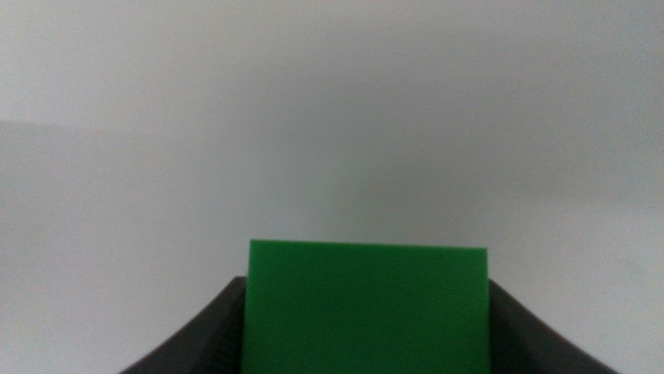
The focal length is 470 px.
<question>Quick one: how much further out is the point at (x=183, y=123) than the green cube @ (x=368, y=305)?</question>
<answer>9.8 cm</answer>
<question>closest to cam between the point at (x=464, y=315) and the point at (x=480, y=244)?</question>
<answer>the point at (x=464, y=315)</answer>
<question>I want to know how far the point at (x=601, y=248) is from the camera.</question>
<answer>19.3 cm</answer>
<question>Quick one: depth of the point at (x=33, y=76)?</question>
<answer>19.3 cm</answer>
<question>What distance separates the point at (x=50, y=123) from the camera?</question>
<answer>18.9 cm</answer>
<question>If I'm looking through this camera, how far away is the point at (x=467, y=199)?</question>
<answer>19.4 cm</answer>
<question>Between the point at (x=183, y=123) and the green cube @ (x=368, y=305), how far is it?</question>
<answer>12.9 cm</answer>
